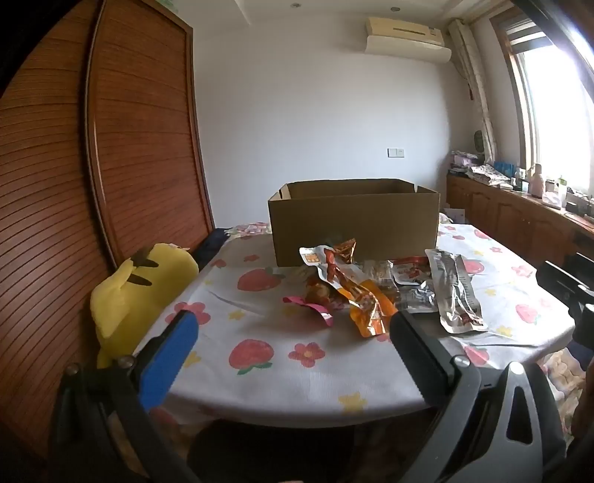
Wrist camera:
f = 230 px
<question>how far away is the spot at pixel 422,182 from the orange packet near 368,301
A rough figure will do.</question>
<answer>219cm</answer>
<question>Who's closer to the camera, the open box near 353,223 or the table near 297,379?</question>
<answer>The table</answer>
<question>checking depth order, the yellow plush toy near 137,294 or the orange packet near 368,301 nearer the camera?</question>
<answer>The orange packet</answer>
